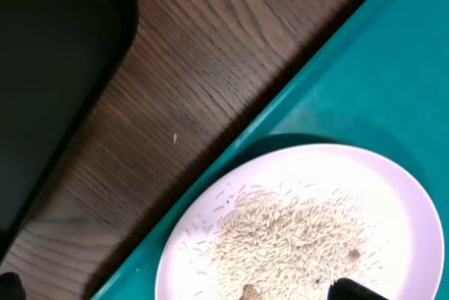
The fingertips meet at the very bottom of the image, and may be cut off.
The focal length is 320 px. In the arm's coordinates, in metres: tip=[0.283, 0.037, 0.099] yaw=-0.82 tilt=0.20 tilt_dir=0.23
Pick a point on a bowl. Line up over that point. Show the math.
Bowl: at (330, 166)
Spot straight below the gripper: (160, 183)
Offset right in the picture ≈ 0.100 m
Offset up in the picture ≈ 0.013 m
Picture right, in the arm's axes = (cos(yaw), sin(yaw)) = (cos(-0.82), sin(-0.82)) = (0.682, -0.731)
Picture up, in the arm's axes = (-sin(yaw), cos(yaw)) = (0.731, 0.682)
Move = offset right * picture right + offset up * picture up = 0.100 * (0.682, -0.731) + 0.013 * (0.731, 0.682) = (0.078, -0.064) m
Goal = tip + move = (0.283, 0.037) + (0.078, -0.064) = (0.361, -0.027) m
Distance to move = sqrt(0.078^2 + (-0.064)^2) = 0.101 m
Lined up before moving (within 0.02 m)? 0.101 >= 0.02, so no
